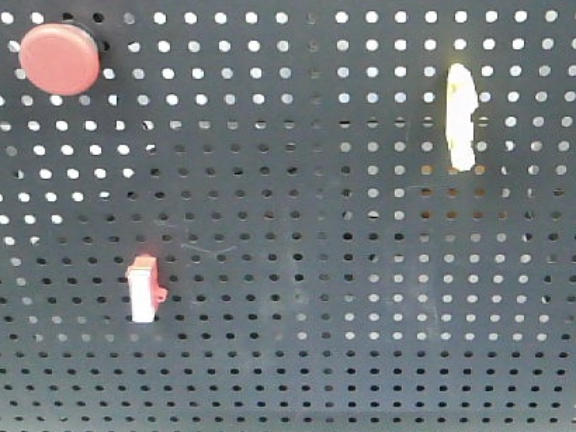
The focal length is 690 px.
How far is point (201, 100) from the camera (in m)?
0.383
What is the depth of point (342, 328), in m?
0.457
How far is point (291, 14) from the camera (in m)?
0.363
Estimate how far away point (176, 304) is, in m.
0.450
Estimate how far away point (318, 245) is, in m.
0.431
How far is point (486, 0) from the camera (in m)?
0.361
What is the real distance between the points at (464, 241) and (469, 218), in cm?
1.7
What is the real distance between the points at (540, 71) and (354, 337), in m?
0.217
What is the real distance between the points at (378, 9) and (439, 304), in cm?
20.0
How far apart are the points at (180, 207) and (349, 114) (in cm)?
11.9
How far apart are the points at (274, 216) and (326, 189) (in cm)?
3.7
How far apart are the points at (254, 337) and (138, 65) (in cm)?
20.0
